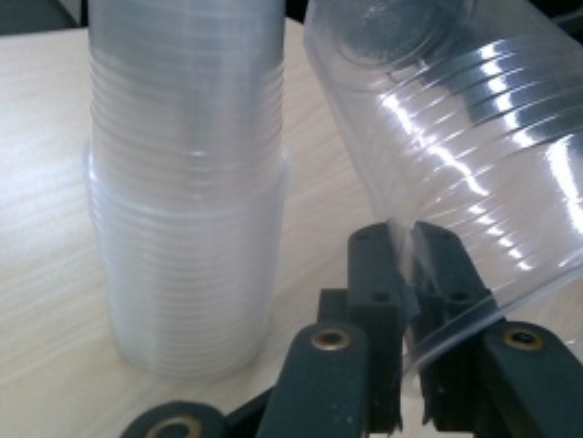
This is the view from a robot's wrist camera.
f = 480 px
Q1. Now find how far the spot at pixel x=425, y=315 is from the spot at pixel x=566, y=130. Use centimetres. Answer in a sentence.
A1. The spot at pixel x=425, y=315 lies at a distance from the spot at pixel x=566, y=130 of about 4.0 centimeters.

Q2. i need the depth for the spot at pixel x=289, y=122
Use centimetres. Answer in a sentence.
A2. The spot at pixel x=289, y=122 lies at roughly 41.4 centimeters from the camera.

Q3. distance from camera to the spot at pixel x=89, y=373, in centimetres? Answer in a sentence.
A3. In this image, the depth of the spot at pixel x=89, y=373 is roughly 21.0 centimeters.

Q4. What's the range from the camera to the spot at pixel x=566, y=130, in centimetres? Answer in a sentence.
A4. The scene depth at the spot at pixel x=566, y=130 is 7.7 centimeters.

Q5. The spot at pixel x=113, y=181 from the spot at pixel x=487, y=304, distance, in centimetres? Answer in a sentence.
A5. In the real scene, the spot at pixel x=113, y=181 and the spot at pixel x=487, y=304 are separated by 12.2 centimeters, point to point.

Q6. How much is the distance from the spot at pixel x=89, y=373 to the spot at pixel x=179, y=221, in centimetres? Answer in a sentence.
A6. Going straight from the spot at pixel x=89, y=373 to the spot at pixel x=179, y=221 covers 9.6 centimeters.

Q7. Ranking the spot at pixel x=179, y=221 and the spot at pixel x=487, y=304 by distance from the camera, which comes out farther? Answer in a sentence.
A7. Checking the spot at pixel x=179, y=221 against the spot at pixel x=487, y=304, the farther from the camera turns out to be the spot at pixel x=179, y=221.

